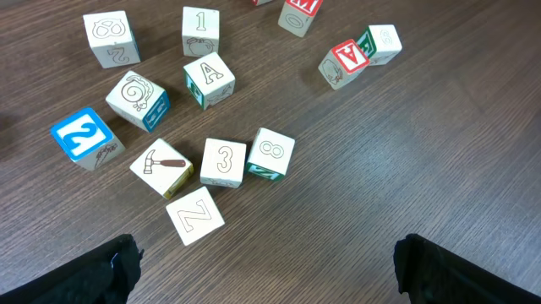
The real-world width of the blue-marked cube near [90, 144] is close to 3.0 cm.
